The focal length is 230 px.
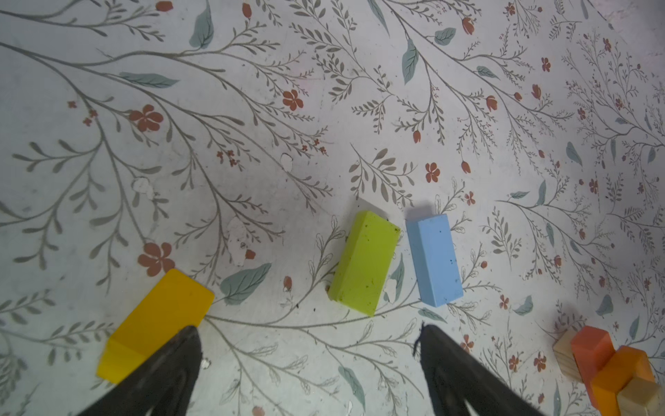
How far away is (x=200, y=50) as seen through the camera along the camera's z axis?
150mm

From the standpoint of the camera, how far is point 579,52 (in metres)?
0.286

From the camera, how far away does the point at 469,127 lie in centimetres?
21.8

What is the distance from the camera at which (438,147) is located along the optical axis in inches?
8.03

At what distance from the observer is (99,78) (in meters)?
0.131

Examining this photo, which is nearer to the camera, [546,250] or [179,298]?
[179,298]

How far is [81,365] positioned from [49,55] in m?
0.154

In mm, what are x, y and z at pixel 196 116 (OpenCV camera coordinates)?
(-72, -52, 145)

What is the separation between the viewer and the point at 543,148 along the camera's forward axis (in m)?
0.249

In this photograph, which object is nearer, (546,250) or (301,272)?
(301,272)

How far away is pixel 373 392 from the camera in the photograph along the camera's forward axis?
0.540 feet

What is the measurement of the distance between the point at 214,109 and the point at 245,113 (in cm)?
1.9

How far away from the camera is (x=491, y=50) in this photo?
0.237 m

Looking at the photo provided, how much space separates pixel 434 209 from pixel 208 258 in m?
0.176

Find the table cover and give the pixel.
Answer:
(252,107)

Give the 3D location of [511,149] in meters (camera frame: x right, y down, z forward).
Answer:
(0.199, -0.053, 0.233)

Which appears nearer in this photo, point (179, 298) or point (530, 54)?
point (179, 298)

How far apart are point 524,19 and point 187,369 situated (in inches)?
16.24
